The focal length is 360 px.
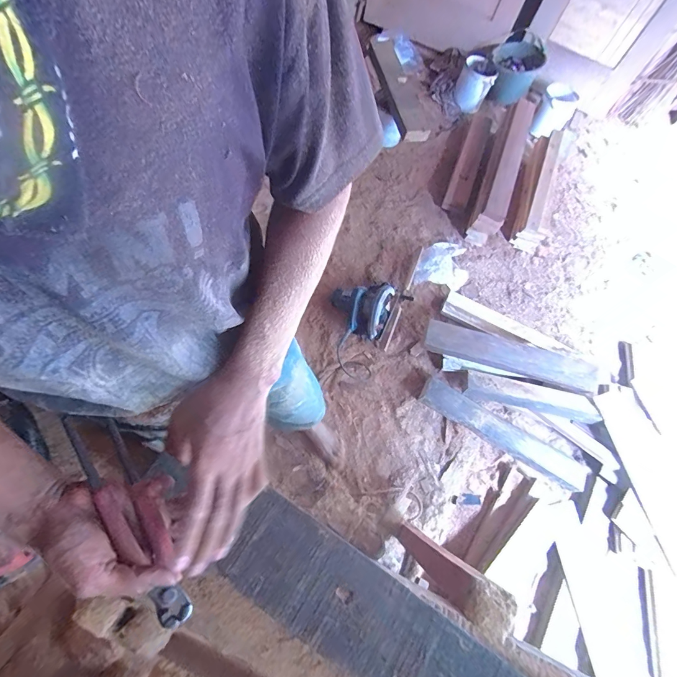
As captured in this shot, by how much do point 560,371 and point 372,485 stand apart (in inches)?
29.55

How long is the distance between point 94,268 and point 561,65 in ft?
7.050

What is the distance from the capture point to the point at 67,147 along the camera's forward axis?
142 mm

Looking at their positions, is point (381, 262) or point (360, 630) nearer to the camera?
point (360, 630)

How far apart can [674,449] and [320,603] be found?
1.456 meters

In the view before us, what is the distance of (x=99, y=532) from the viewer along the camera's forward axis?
1.068ft

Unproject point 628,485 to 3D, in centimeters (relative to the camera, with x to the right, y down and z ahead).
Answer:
(93.5, 47.3, 115.6)

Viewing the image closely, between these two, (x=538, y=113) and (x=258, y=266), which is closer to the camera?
(x=258, y=266)

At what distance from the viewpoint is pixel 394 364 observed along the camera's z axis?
1314 millimetres

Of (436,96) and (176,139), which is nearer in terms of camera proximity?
(176,139)

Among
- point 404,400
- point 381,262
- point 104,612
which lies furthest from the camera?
point 381,262

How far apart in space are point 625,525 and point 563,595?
29.7 cm

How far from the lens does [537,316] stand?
56.32 inches

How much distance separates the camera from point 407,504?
112.4 cm

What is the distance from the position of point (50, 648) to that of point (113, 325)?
1.036 m

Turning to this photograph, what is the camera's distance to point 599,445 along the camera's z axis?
1184 mm

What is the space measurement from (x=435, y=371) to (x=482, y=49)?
1.535 metres

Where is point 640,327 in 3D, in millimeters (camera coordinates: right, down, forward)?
(1175, -45, 1401)

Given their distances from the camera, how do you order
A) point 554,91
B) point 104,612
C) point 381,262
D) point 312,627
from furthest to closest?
1. point 554,91
2. point 381,262
3. point 104,612
4. point 312,627

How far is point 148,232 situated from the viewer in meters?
0.197

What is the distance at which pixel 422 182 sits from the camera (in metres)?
1.598

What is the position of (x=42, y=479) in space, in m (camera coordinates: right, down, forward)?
(-0.275, 0.131, 0.335)

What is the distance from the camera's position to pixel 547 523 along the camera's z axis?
1.146 m
